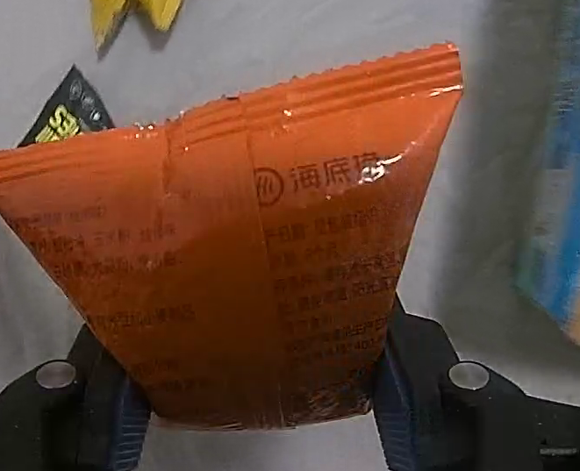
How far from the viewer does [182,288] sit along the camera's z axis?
3.06 inches

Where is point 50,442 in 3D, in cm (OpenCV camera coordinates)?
(-3.6, 3.4, 7.4)

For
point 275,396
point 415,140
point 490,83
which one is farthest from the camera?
point 490,83

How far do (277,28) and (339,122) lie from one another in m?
0.252

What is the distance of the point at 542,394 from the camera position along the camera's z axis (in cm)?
27.3

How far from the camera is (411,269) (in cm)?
28.6

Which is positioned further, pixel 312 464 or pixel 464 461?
pixel 312 464

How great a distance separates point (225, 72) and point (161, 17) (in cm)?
5.1

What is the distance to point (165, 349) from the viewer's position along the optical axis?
8.7cm

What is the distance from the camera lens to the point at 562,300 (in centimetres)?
18.6

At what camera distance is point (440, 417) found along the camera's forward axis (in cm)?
8.1

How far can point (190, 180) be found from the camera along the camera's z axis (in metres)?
0.068

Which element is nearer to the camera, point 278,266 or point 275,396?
point 278,266

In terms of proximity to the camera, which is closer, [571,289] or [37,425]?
[37,425]

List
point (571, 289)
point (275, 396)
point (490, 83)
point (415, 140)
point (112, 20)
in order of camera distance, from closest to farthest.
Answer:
point (415, 140), point (275, 396), point (571, 289), point (490, 83), point (112, 20)

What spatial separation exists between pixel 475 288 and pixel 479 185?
0.055 metres

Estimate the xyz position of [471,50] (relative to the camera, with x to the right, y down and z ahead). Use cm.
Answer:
(10.1, -9.8, 27.3)

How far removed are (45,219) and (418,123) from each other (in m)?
0.053

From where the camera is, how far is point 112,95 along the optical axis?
32.0 cm

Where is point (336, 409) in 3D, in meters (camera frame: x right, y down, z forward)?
(0.010, 0.036, 0.106)

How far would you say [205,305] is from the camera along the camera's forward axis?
3.16 inches
